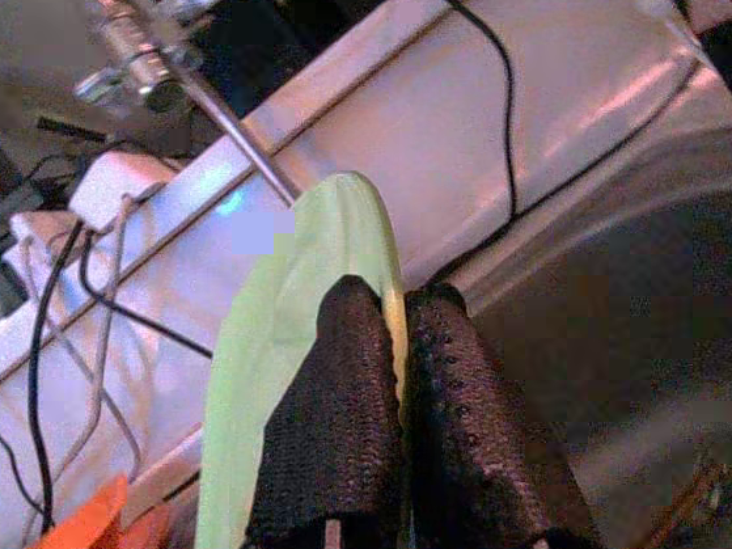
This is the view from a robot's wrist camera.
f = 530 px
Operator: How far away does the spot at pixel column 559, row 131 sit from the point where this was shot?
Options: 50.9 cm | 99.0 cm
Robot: 50.9 cm
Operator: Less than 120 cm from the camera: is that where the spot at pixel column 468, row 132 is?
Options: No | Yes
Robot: Yes
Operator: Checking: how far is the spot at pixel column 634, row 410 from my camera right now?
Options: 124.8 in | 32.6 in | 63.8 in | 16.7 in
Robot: 16.7 in
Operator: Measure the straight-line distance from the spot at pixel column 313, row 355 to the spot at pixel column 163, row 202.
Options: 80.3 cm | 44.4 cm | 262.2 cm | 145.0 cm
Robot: 44.4 cm
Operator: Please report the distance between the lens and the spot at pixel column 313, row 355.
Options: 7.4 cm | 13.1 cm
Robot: 7.4 cm
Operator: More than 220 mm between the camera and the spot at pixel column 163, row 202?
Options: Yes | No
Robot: Yes
